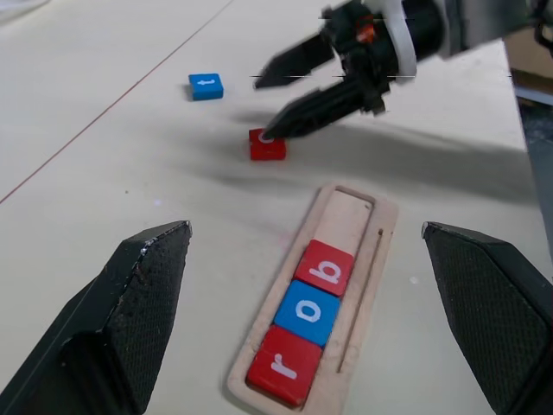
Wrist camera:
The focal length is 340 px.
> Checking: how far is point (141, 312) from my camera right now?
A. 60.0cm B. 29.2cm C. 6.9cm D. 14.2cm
C
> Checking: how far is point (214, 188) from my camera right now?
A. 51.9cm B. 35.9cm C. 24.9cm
C
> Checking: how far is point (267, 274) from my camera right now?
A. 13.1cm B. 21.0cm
B
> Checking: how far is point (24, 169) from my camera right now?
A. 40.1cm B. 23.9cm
B
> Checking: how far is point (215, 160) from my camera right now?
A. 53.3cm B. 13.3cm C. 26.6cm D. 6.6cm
C
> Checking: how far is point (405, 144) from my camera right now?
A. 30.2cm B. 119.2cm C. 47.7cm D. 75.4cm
A
